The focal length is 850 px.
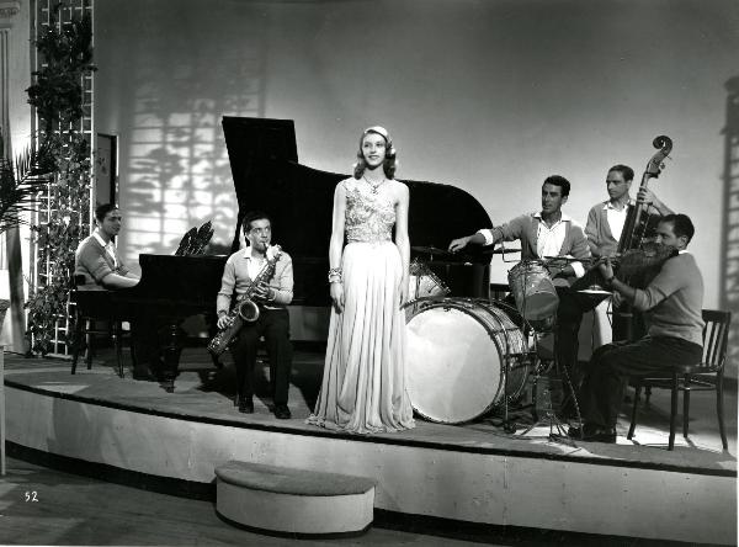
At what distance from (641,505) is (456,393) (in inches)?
41.9

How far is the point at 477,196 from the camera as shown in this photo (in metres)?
7.34

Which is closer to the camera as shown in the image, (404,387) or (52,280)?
(404,387)

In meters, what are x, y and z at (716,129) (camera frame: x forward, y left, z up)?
(6.25, -2.55, 1.06)

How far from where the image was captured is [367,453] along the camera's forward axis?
164 inches

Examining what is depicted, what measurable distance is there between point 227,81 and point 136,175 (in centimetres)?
124

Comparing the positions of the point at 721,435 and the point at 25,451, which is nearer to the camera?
the point at 721,435

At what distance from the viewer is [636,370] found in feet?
13.9

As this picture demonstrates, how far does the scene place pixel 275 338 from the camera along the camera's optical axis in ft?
15.4

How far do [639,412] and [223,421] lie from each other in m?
2.52

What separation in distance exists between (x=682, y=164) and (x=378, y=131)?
3.18 meters

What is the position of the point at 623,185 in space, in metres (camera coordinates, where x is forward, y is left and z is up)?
(5.26, -1.57, 0.55)

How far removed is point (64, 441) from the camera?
511 centimetres

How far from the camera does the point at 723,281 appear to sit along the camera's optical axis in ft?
20.1

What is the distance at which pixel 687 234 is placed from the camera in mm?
4230

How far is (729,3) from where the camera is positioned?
21.5 ft

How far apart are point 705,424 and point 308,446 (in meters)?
2.26

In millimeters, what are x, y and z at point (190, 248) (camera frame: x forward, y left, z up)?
(6395, 1349, 190)

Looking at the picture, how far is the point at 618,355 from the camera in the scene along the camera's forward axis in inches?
167

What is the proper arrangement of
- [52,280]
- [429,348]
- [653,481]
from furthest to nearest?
[52,280], [429,348], [653,481]

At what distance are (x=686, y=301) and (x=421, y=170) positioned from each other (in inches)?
143

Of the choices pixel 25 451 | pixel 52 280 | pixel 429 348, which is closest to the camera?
pixel 429 348

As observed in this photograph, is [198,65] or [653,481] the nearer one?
[653,481]
